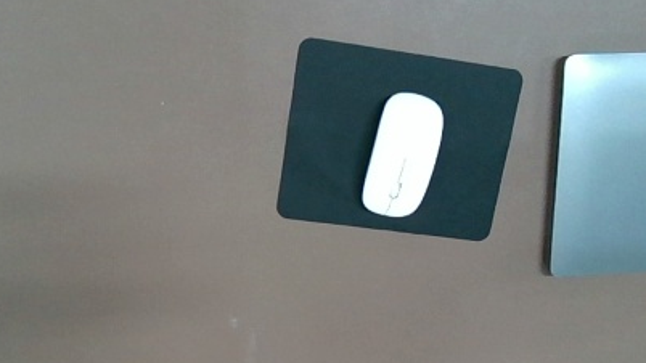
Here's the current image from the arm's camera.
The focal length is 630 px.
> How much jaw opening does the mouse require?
About 0.06m.
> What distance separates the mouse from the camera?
Looks like 0.55m.
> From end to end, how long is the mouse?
Somewhere around 0.11m.
